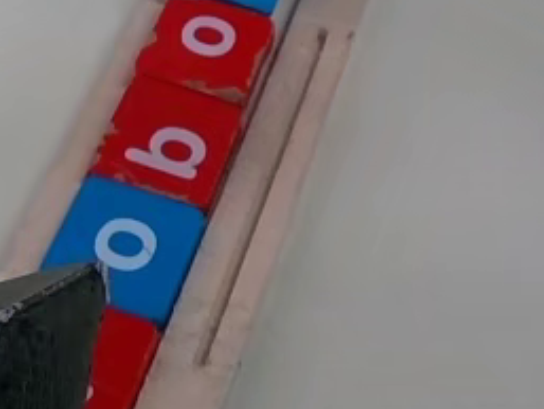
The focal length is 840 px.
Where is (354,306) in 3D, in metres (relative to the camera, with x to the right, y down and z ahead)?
(0.020, 0.025, 0.200)

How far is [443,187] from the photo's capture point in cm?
21.9

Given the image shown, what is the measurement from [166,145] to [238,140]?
19 millimetres

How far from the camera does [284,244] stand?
0.207 meters

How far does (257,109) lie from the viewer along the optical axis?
0.222m

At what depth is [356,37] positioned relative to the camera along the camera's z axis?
0.783 feet

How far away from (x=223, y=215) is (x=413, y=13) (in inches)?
3.48

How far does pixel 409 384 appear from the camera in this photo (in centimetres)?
19.2

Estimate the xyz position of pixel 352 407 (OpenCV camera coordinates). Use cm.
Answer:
(1.8, 4.6, 18.8)

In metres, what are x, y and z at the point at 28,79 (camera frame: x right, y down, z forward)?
(-0.062, -0.032, 0.220)

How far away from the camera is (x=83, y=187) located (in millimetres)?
204

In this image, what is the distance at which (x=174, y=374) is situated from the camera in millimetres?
186

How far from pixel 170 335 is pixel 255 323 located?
20mm

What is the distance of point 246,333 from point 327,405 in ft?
0.081

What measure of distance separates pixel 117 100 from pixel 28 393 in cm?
15.0

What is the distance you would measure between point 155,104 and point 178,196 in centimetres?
2.7

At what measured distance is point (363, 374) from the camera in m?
0.192

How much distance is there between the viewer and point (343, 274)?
0.204m
